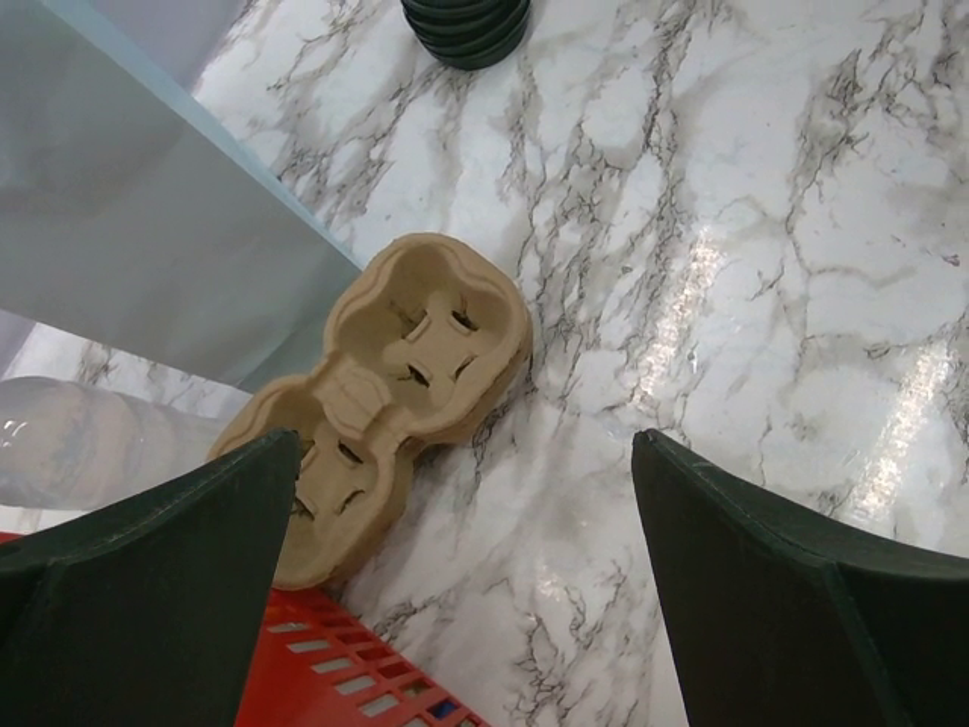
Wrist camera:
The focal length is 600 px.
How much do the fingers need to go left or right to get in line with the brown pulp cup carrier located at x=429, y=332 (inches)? Left 1.2 in
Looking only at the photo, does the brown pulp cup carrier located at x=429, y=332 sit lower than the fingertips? No
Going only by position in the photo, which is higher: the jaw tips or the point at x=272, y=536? The jaw tips
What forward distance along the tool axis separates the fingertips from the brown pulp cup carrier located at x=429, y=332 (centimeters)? About 17.8 cm
